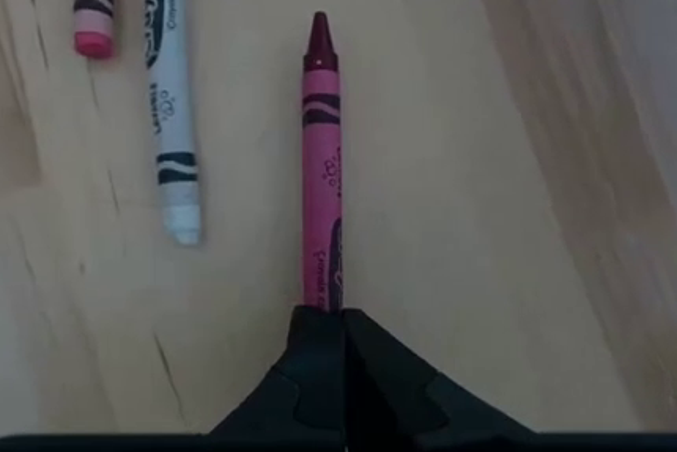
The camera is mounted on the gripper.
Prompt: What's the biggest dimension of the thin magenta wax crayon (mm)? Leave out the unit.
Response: 65

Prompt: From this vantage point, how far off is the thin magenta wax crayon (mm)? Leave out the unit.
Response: 108

